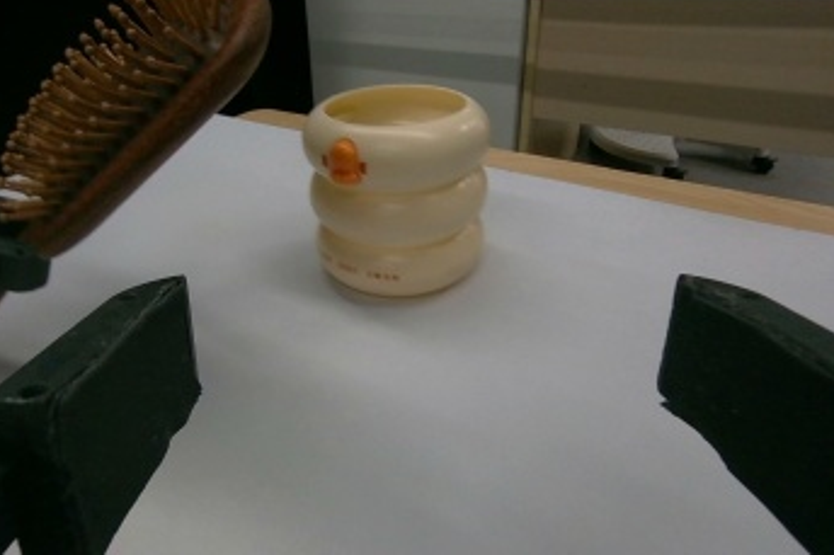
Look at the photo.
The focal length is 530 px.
Side to side, the width of the ringed cup at (396, 192) is about 9.6 centimetres.
